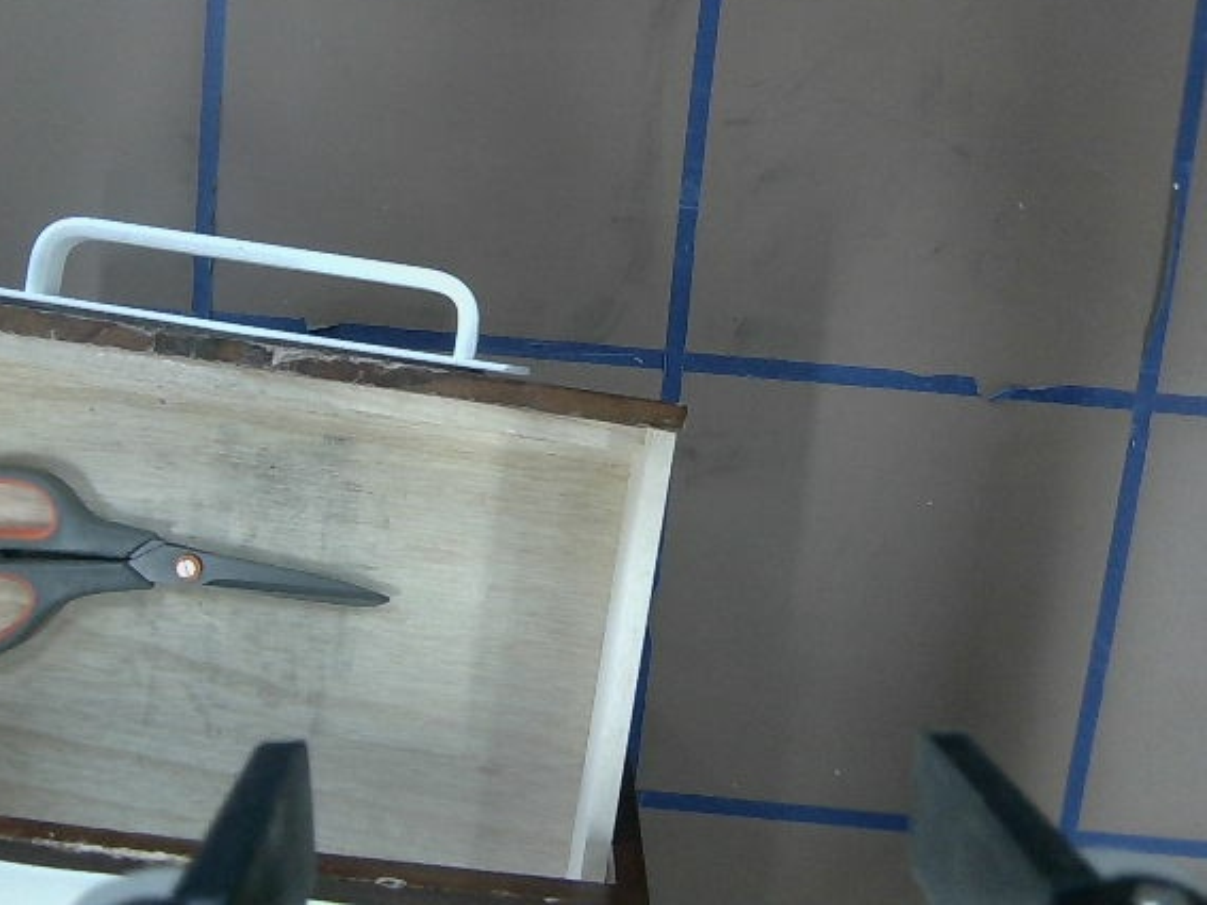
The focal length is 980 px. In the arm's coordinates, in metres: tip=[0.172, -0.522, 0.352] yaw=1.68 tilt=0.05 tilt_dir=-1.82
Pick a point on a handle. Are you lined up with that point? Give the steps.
Handle: pixel (45, 586)
Going straight down, the gripper lands at: (589, 497)
Offset right in the picture: about -0.214 m
Offset up in the picture: about -0.031 m
Picture right, in the arm's axes = (cos(yaw), sin(yaw)) = (cos(1.68), sin(1.68)) = (-0.109, 0.994)
Picture up, in the arm's axes = (-sin(yaw), cos(yaw)) = (-0.994, -0.109)
Move = offset right * picture right + offset up * picture up = -0.214 * (-0.109, 0.994) + (-0.031) * (-0.994, -0.109) = (0.054, -0.209) m
Goal = tip + move = (0.172, -0.522) + (0.054, -0.209) = (0.226, -0.731) m
Length of the move = sqrt(0.054^2 + (-0.209)^2) = 0.216 m
Lined up (within 0.02 m)? 0.216 >= 0.02, so no
